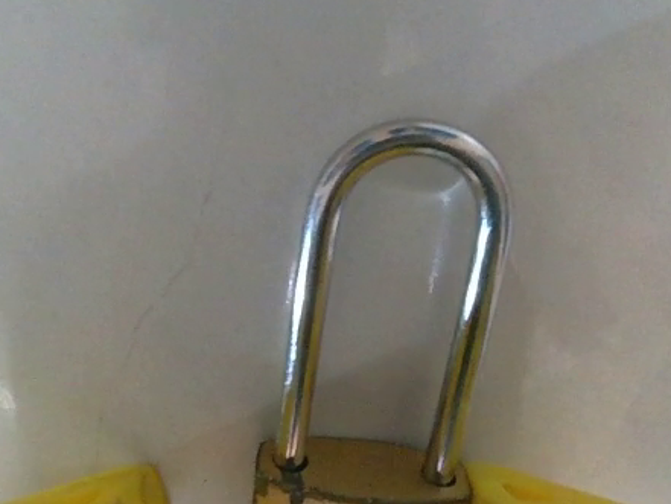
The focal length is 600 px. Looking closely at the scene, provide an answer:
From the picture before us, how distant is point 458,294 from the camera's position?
0.264 feet

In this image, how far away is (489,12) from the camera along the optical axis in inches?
2.67

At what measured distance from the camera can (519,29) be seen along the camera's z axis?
6.9 cm

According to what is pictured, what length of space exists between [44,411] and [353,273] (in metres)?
0.05

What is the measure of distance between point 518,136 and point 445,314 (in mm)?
24

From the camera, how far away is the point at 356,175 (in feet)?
0.23

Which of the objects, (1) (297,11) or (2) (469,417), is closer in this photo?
(1) (297,11)

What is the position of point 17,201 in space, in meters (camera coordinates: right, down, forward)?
(-0.038, -0.006, 0.069)

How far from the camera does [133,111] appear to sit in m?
0.07

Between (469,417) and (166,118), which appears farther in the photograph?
(469,417)

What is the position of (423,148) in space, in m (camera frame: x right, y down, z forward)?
(0.010, -0.012, 0.071)

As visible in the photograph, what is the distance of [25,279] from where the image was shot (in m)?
0.07

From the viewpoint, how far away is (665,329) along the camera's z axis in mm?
86

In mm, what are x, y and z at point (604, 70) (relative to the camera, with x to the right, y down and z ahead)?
(31, -21, 72)

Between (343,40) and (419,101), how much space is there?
1.1cm

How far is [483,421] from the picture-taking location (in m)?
0.09

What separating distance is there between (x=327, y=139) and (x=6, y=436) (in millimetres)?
61

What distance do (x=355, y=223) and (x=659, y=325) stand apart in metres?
0.05

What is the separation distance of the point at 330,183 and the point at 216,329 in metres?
0.03

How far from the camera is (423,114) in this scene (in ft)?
0.23
